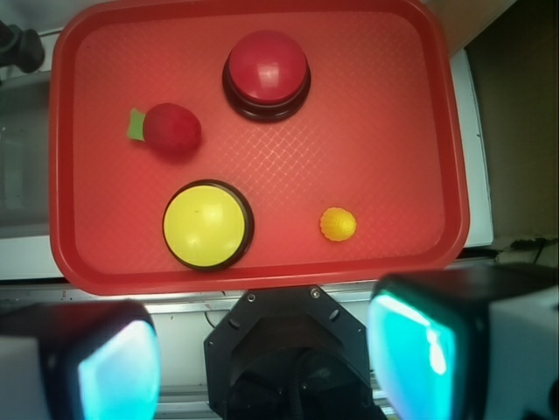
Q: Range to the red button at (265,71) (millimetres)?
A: 248 mm
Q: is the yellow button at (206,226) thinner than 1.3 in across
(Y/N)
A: N
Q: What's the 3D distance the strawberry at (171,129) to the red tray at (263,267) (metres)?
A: 0.147 m
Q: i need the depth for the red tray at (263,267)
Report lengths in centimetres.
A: 27.4 cm
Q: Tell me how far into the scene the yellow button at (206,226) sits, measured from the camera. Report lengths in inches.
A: 9.5 in
